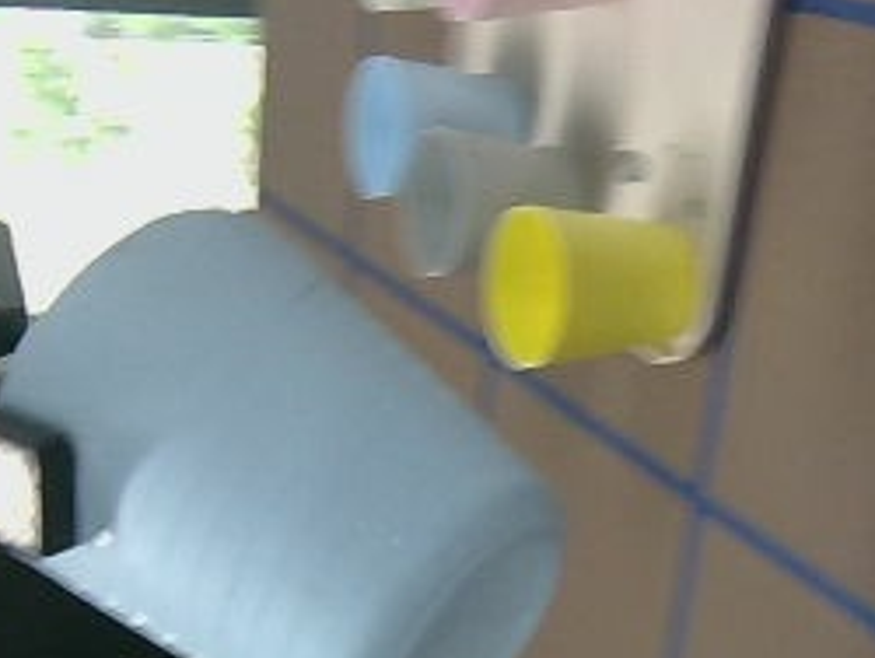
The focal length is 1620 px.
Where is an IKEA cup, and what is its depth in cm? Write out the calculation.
Location: (467, 176)
Endpoints: (400, 203), (582, 203)
Apparent span = 582 - 400 = 182 px
Actual span: about 10.0 cm
Distance = focal length * actual span / apparent span = 1620 * 10.0 / 182 = 89.0 cm
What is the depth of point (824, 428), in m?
0.716
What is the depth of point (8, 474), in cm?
26.4
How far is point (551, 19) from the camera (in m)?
0.890
